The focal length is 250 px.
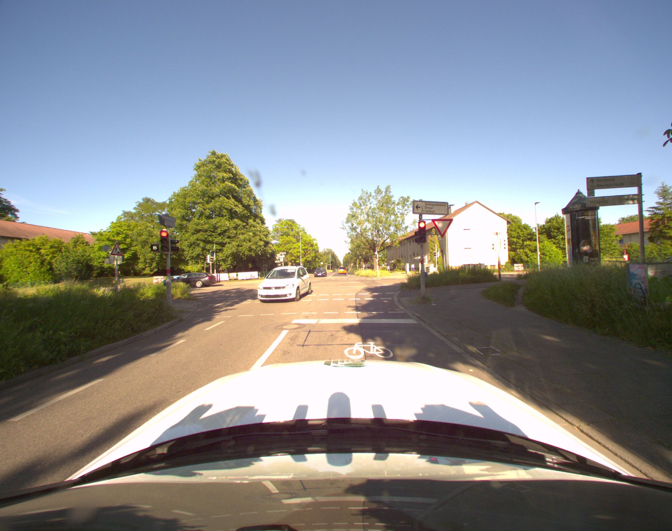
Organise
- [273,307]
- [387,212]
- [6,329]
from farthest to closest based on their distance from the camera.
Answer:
[387,212] → [273,307] → [6,329]

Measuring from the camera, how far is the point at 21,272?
30437 millimetres

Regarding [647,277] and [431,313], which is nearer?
[647,277]

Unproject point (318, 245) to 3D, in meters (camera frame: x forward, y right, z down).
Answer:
(55.14, -3.78, -4.31)

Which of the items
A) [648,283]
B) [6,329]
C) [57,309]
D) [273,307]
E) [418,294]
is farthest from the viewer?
[418,294]

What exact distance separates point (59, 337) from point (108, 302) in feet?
5.54

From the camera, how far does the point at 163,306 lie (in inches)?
312

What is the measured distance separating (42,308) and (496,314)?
427 inches

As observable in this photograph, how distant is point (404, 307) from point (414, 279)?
6129mm

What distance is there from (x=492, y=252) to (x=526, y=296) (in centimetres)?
3369

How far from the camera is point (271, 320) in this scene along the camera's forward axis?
7219mm

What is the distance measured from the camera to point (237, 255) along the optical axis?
98.4 ft

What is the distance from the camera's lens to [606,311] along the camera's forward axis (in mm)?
4802

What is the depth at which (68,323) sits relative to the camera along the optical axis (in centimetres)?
540

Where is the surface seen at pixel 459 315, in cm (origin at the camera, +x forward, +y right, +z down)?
(689, 340, 136)

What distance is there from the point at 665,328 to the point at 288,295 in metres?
10.3

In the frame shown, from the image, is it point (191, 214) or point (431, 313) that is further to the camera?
point (191, 214)

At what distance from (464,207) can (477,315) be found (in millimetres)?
37647

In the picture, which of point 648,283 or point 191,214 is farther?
point 191,214

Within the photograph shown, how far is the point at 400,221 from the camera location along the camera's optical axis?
36852 millimetres

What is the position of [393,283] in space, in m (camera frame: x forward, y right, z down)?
(19.83, 4.59, 1.39)

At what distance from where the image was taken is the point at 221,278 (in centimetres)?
2579

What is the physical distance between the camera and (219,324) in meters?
7.16
